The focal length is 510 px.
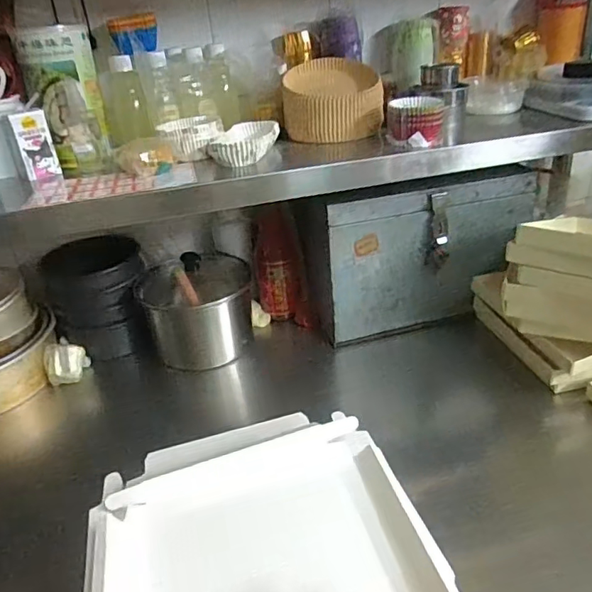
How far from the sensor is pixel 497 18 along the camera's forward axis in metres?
0.903

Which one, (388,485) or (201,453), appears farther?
(201,453)

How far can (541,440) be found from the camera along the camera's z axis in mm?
733

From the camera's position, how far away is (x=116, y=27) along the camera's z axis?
71.3cm

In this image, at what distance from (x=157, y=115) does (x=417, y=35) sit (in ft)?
1.444

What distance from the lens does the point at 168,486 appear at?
1.976ft

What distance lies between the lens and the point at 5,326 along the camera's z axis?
2.662 feet

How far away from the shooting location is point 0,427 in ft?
2.722

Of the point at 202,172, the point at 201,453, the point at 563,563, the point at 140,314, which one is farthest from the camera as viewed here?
the point at 140,314

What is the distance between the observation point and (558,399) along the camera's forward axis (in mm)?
725

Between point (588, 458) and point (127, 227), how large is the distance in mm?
782

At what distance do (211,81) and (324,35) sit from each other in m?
0.195

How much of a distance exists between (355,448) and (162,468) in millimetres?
237

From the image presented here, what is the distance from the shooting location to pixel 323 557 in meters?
0.523

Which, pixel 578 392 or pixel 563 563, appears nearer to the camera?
pixel 563 563

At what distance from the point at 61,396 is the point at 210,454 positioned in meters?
0.318

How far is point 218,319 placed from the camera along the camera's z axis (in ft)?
2.794

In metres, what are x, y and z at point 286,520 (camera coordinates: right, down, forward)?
(-0.011, 0.247, 0.567)

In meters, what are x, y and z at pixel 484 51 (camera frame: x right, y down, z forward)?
(0.328, -0.426, 0.897)

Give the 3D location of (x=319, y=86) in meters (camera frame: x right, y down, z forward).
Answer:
(0.034, -0.310, 0.762)

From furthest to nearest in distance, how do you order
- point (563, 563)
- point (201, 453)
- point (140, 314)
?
point (140, 314) > point (201, 453) > point (563, 563)

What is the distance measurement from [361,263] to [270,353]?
262mm

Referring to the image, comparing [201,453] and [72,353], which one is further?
[72,353]
